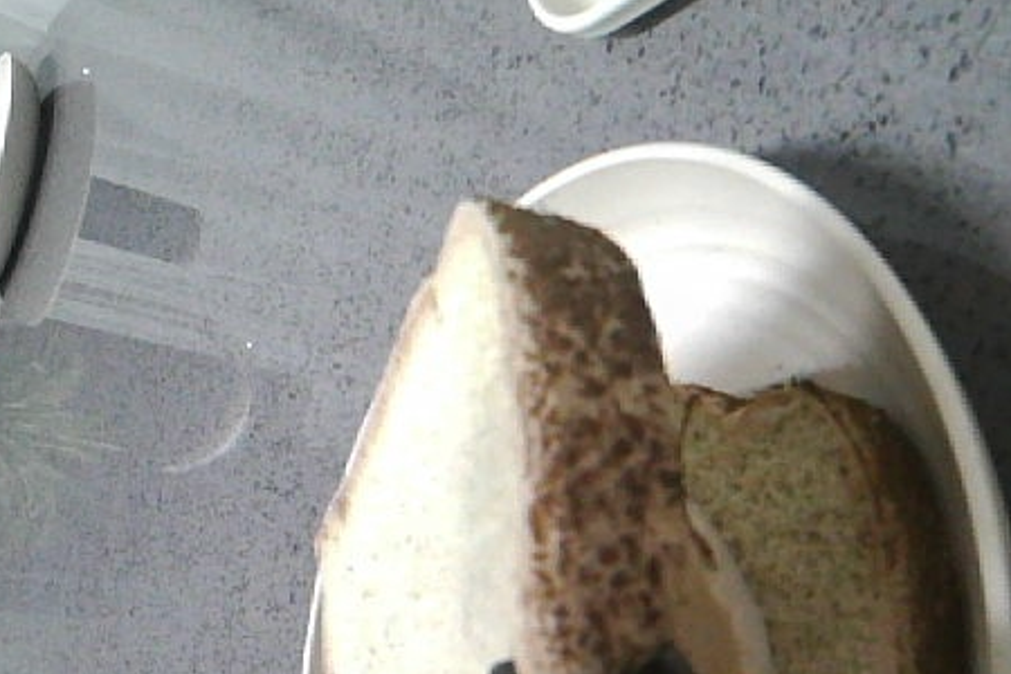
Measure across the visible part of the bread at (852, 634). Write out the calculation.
Real size: about 2.7 cm
Edge pixels: (773, 661), (959, 600)
Size in pixels = sqrt((959 - 773)^2 + (661 - 600)^2) = 196 px
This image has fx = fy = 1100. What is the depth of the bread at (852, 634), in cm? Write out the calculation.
Distance from the camera = focal length * real size / size in pixels = 1100 * 2.7 / 196 = 15.2 cm
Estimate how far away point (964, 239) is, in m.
0.175
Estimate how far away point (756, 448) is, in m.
0.171
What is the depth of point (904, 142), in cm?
18.8
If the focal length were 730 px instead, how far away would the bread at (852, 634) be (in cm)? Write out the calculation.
Distance from the camera = focal length * real size / size in pixels = 730 * 2.7 / 196 = 10.1 cm
